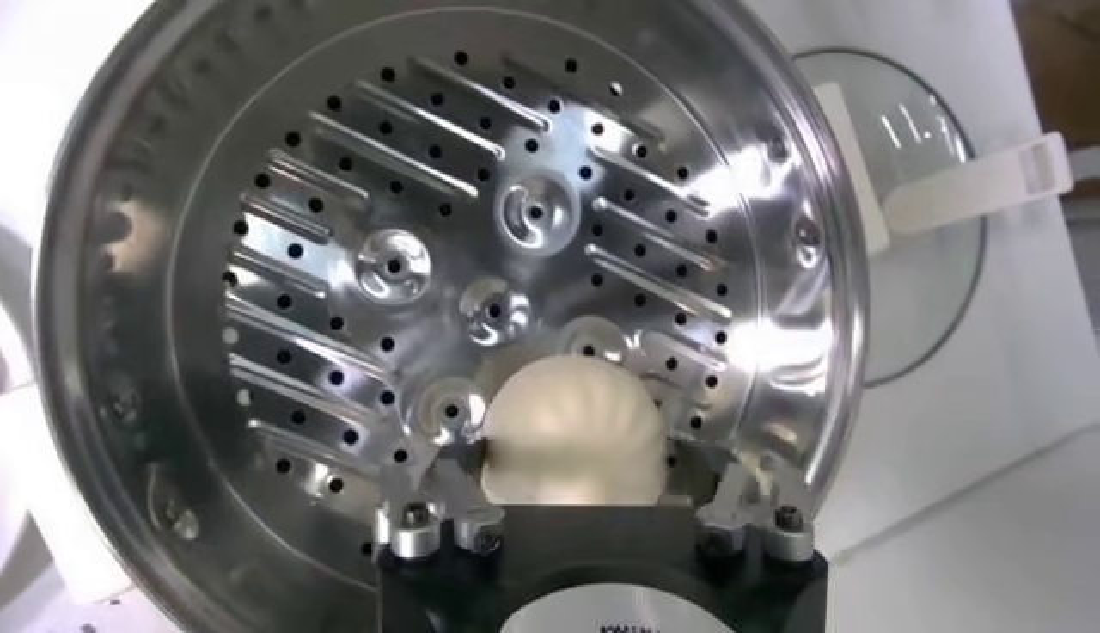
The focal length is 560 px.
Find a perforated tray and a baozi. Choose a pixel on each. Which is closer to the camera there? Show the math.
Perforated tray: at (518, 207), depth: about 27.2 cm
Baozi: at (573, 430), depth: about 22.6 cm
Depths: 22.6 < 27.2
Closer: baozi
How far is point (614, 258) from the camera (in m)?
0.283
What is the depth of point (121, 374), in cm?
20.3
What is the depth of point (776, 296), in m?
0.283
